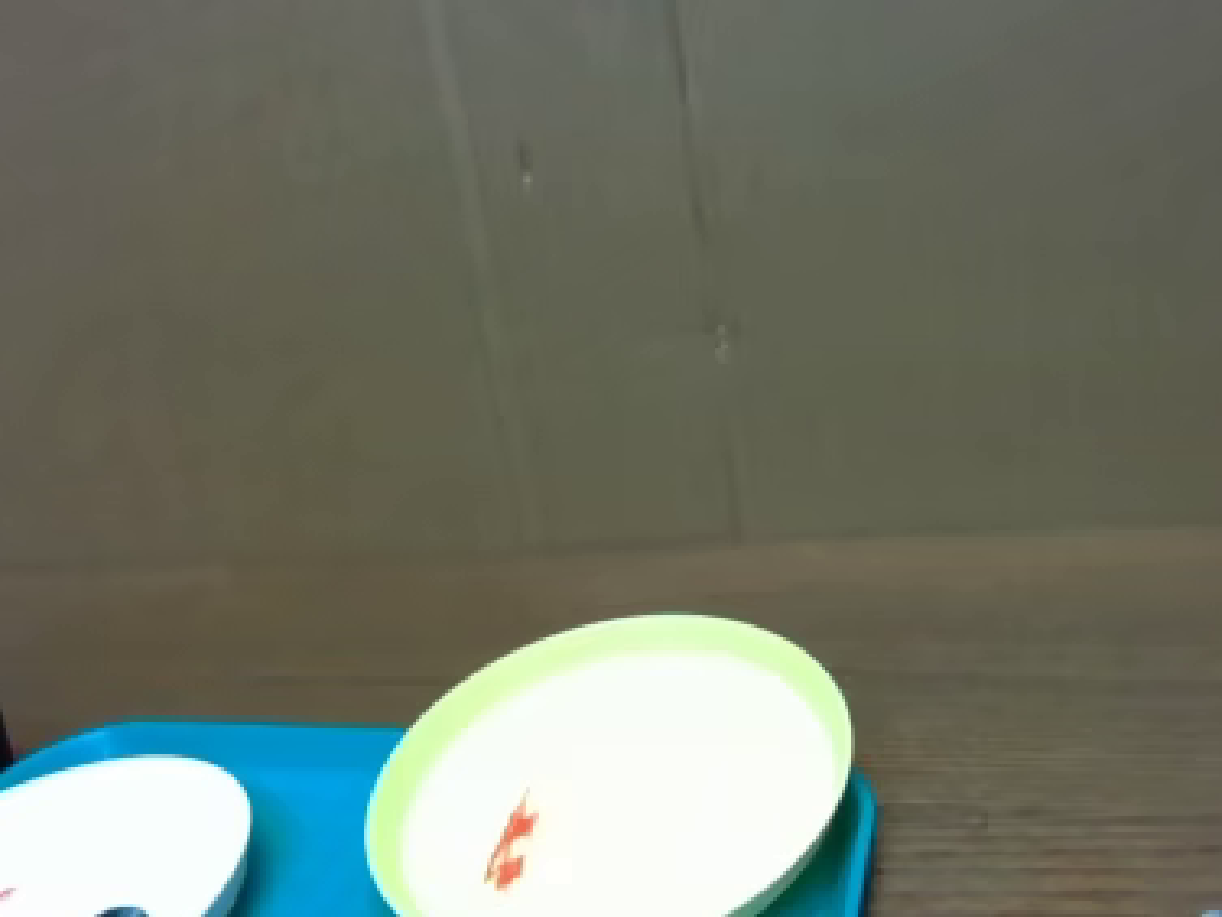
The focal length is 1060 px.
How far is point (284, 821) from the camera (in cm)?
45.3
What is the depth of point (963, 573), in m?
0.57
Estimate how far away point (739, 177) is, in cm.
57.2
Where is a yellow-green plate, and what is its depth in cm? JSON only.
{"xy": [609, 791], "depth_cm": 41.7}
